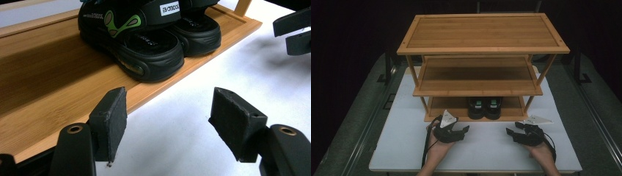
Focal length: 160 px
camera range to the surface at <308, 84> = 0.209 m
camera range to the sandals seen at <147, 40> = 0.182 m
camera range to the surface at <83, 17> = 0.211 m
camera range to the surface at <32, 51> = 0.210 m
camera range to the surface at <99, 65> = 0.200 m
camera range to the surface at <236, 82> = 0.204 m
